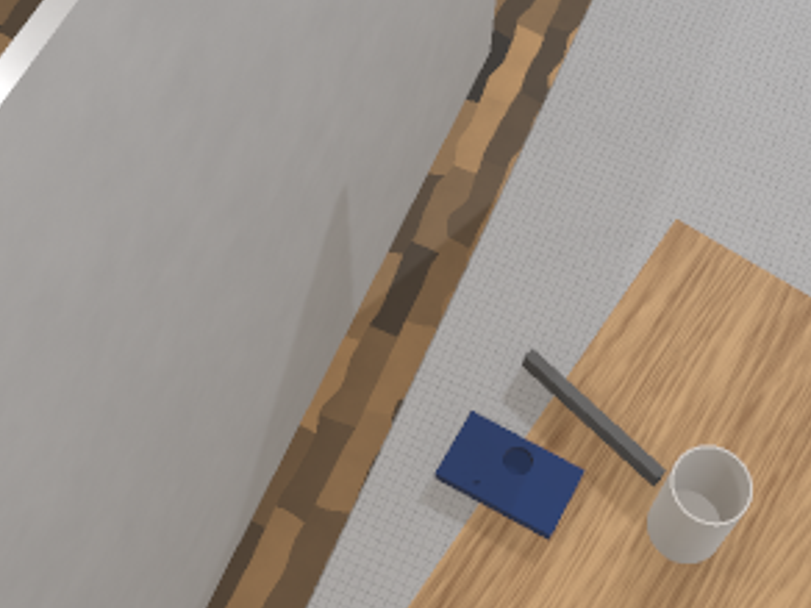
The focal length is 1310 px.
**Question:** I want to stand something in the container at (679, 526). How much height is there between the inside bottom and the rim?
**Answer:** 3.9in

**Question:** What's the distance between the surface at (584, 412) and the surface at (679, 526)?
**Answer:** 5.6in

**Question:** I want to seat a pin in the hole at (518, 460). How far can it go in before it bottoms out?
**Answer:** 0.4in

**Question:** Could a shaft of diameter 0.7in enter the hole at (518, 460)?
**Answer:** Yes

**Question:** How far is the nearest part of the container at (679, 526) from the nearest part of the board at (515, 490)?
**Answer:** 2.4in

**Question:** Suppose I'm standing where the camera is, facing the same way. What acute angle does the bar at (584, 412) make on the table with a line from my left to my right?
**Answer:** 46°

